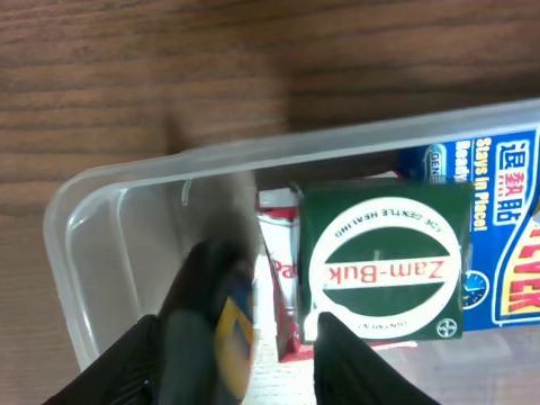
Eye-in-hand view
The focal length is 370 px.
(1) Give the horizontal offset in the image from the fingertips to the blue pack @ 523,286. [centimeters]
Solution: Roughly 14.0cm to the right for the blue pack @ 523,286.
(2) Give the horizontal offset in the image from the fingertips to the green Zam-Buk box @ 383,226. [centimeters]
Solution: Roughly 5.5cm to the right for the green Zam-Buk box @ 383,226.
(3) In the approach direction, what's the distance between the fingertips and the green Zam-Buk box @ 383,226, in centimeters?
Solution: 4.2cm or so.
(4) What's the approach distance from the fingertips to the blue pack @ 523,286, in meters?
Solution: That'd be 0.066m.
